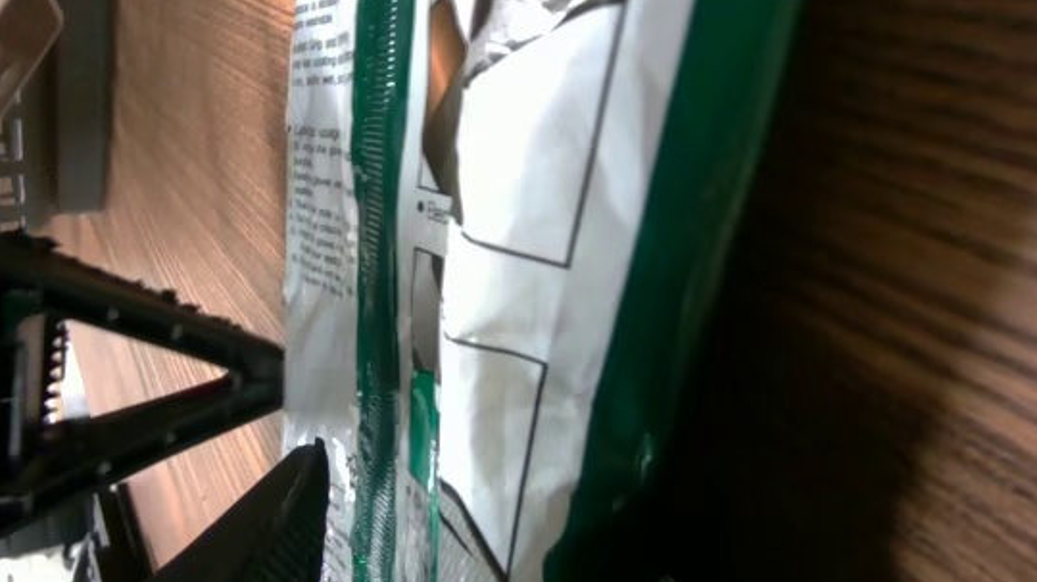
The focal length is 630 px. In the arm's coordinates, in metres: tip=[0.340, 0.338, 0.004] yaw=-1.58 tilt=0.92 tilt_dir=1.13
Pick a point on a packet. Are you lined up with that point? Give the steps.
Packet: pixel (542, 43)
Spot straight below the gripper: (537, 443)
Offset right in the picture ≈ 0.027 m
Offset up in the picture ≈ 0.057 m
Picture right, in the arm's axes = (cos(yaw), sin(yaw)) = (cos(-1.58), sin(-1.58)) = (-0.009, -1.000)
Picture up, in the arm's axes = (-sin(yaw), cos(yaw)) = (1.000, -0.009)
Move = offset right · picture right + offset up · picture up = 0.027 · (-0.009, -1.000) + 0.057 · (1.000, -0.009) = (0.057, -0.028) m
Goal = tip + move = (0.340, 0.338) + (0.057, -0.028) = (0.397, 0.310) m
Length of the move = √(0.057² + (-0.028)²) = 0.064 m
Lined up (within 0.02 m)? 0.064 ≥ 0.02, so no
